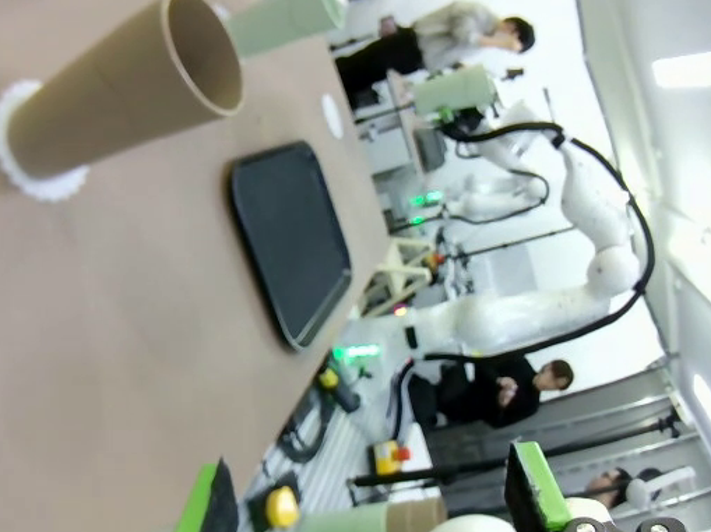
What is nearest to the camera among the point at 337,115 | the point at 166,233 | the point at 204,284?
the point at 166,233

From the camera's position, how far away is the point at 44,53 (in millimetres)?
334

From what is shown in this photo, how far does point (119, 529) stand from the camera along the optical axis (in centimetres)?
31.0

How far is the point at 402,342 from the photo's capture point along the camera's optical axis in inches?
47.35

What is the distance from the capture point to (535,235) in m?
3.200

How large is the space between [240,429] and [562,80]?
370.6 centimetres

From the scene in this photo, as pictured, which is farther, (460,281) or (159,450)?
(460,281)

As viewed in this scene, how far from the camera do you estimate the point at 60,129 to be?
275mm

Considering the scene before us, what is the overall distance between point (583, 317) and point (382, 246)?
50.3 centimetres

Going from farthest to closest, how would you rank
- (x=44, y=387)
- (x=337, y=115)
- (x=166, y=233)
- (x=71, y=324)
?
(x=337, y=115) > (x=166, y=233) > (x=71, y=324) > (x=44, y=387)

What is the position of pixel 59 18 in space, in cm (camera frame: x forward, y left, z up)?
(35.3, 25.4, 21.9)

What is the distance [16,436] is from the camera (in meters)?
0.254

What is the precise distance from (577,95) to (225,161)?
359.3 centimetres

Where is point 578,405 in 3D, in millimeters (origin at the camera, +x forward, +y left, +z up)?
(4006, -1948, -1190)

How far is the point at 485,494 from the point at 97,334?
144.22 inches

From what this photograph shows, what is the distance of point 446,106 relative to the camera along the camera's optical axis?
3.335 feet

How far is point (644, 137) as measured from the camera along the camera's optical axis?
3.617 m

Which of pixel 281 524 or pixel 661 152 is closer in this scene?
pixel 281 524

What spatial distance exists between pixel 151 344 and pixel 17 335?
5.36 inches

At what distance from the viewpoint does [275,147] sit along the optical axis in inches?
27.94

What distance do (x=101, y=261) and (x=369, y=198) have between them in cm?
89.1

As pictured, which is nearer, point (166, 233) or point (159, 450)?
point (159, 450)

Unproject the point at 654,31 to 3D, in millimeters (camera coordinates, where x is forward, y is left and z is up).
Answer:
(2844, -2093, 1634)
